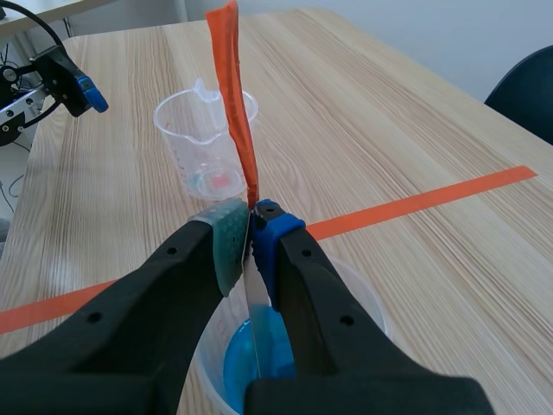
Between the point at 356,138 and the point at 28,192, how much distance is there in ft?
1.230

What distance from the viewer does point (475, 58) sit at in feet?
2.809

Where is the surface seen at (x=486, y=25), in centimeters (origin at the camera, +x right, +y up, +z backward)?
(49.1, 43.4, -80.2)

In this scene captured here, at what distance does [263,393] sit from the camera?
4.3 centimetres

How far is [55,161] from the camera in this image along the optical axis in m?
0.396

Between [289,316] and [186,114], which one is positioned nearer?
[289,316]

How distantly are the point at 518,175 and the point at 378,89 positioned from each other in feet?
0.759

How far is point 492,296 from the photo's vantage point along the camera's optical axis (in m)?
0.262

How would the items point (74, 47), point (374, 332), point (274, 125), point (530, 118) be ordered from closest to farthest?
point (374, 332)
point (274, 125)
point (530, 118)
point (74, 47)

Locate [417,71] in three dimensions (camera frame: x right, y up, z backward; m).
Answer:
(0.221, 0.219, -0.547)

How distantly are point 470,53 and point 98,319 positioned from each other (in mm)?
1033

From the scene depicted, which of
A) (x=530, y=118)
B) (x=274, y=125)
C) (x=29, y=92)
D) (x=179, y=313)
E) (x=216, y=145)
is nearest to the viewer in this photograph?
(x=179, y=313)

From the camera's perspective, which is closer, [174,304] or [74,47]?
[174,304]

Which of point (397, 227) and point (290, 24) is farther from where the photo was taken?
point (290, 24)

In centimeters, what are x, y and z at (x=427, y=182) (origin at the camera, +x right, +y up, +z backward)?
(15.4, 2.4, -35.6)

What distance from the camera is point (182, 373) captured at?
89 mm

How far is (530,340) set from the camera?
0.778ft

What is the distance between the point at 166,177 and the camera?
37.1 cm

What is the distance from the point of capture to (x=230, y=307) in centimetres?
25.9

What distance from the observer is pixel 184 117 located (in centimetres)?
33.2

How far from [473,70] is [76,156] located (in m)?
0.934

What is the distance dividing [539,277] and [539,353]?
69 millimetres
